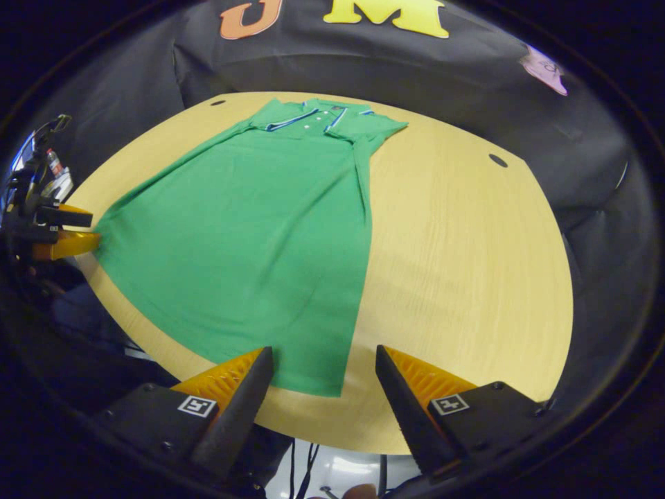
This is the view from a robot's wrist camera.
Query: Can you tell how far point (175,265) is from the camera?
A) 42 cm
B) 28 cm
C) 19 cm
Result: C
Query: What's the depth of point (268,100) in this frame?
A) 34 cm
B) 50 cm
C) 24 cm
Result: B
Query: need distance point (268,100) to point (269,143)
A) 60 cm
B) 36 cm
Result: B
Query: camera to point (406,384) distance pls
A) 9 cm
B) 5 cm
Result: A
